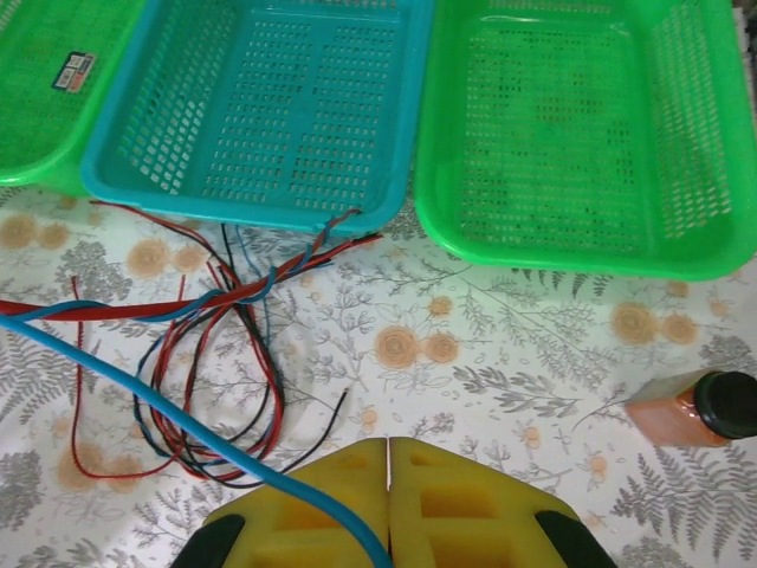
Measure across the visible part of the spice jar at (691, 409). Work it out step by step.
Real size ≈ 5.1 cm
Edge pixels: (691, 373), (691, 445)
Size in pixels = 445 - 373 = 72 px
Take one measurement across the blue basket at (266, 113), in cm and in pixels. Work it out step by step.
Real size ≈ 26.2 cm
Edge pixels: (113, 85), (416, 121)
Size in pixels = √((416 - 113)² + (121 - 85)²) = 305 px
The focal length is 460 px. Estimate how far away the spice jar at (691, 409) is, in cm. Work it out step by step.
Distance from the camera = focal length · real size / size in pixels = 460 · 5.1 / 72 = 32.6 cm
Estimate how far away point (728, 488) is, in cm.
37.2
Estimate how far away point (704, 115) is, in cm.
40.2
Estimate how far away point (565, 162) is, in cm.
46.9
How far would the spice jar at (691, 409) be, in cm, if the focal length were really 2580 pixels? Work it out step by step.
Distance from the camera = focal length · real size / size in pixels = 2580 · 5.1 / 72 = 182.7 cm
